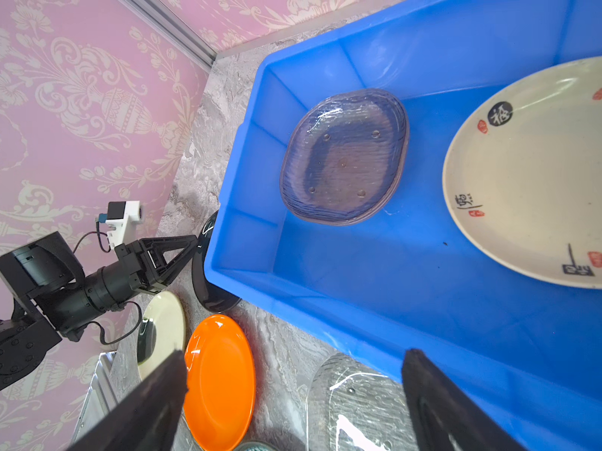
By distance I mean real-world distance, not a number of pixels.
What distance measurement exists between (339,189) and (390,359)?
0.577ft

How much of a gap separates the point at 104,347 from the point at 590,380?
80.8cm

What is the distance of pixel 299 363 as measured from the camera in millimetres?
289

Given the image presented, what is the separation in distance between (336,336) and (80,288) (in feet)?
1.204

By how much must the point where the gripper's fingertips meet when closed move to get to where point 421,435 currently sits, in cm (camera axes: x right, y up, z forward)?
(4.3, -1.5, -1.1)

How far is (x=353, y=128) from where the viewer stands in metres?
0.294

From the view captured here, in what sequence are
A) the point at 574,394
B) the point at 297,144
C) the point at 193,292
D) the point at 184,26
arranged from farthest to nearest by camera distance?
the point at 184,26, the point at 193,292, the point at 297,144, the point at 574,394

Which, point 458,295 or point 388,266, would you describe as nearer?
point 458,295

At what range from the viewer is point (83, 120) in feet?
1.582

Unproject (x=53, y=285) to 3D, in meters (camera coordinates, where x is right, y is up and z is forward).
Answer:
(-0.316, -0.071, 0.315)

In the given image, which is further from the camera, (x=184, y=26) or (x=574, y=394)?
(x=184, y=26)

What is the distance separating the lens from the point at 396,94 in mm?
268

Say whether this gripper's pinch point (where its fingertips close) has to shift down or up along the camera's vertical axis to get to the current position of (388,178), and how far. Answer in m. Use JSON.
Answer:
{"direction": "up", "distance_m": 0.090}

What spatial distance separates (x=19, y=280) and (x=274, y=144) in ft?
1.128

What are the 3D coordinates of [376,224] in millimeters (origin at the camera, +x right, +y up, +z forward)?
(77, 1, 264)

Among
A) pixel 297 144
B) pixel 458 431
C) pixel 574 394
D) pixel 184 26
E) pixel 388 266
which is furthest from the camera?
pixel 184 26

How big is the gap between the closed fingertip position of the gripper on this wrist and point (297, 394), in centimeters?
22.6

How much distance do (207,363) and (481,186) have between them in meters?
0.388

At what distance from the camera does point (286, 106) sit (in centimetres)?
31.3

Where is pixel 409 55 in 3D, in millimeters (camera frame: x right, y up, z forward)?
(94, 140, 221)

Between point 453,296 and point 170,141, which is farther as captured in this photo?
point 170,141

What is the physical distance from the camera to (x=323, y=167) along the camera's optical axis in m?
0.306

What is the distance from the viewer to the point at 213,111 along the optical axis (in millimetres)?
526

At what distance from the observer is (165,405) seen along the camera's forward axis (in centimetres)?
8.3

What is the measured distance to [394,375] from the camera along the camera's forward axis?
145 millimetres

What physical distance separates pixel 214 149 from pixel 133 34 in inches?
11.75

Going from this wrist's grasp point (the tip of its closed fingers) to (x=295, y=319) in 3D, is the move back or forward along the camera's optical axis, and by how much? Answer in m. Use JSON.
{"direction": "forward", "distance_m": 0.094}
